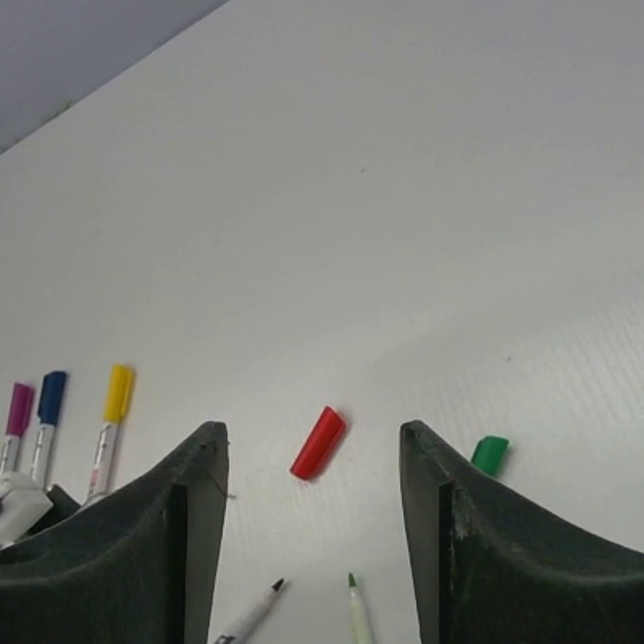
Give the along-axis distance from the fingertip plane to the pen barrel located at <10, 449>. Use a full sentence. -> The fingertips would come level with the pen barrel located at <10, 449> after a forward move of 162 millimetres.
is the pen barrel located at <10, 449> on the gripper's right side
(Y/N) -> N
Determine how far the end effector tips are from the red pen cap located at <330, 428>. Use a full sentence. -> Measured at the fingertips, my distance to the red pen cap located at <330, 428> is 193 millimetres.
